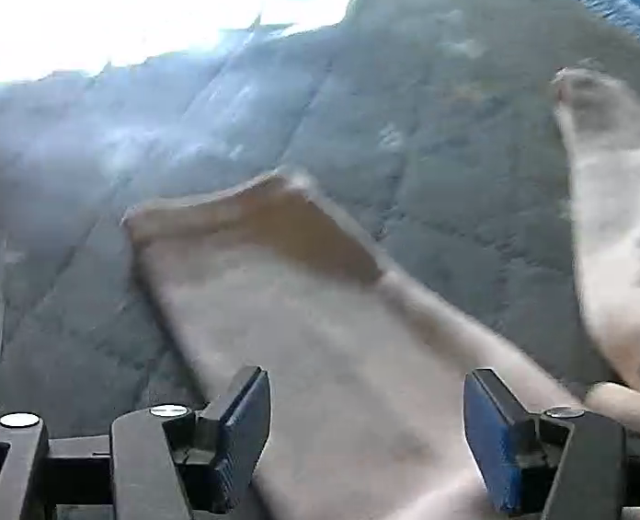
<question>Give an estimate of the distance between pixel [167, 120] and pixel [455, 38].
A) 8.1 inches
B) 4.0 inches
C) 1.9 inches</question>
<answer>A</answer>
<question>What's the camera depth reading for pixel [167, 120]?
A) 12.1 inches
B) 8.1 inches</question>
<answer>A</answer>
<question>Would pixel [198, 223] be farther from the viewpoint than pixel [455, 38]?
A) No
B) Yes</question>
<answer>A</answer>
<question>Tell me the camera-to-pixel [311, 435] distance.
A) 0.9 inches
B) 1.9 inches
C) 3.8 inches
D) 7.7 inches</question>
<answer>D</answer>
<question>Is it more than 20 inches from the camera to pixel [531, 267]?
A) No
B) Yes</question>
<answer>A</answer>
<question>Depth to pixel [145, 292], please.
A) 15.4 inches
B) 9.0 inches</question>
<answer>B</answer>
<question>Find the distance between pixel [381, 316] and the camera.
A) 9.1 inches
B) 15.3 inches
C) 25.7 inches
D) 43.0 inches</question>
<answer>A</answer>
